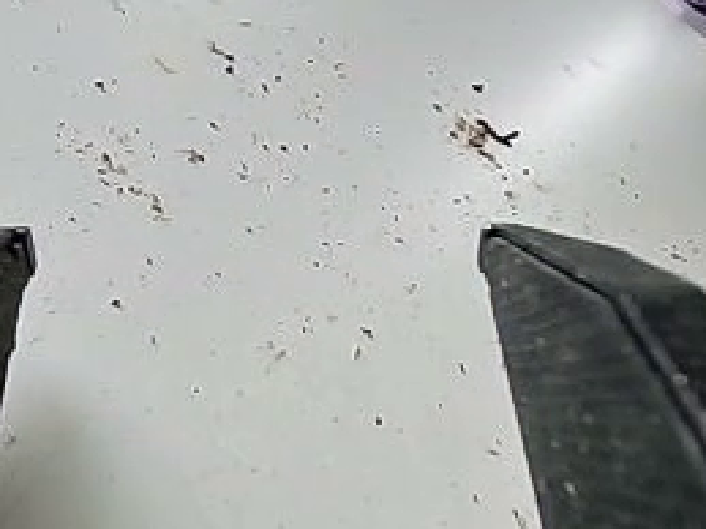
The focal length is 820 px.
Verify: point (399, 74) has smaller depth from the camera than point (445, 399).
No
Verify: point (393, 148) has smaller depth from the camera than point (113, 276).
No
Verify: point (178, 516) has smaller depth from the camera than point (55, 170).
Yes
